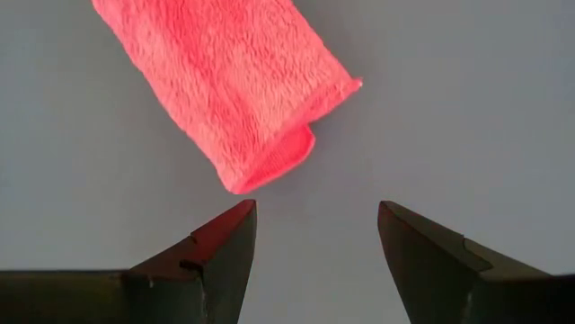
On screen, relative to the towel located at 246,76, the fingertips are lower.
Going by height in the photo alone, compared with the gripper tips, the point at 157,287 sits lower.
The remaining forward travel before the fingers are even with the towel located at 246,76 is 6 centimetres.
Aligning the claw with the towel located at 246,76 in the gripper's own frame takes 3 centimetres left and 4 centimetres up.
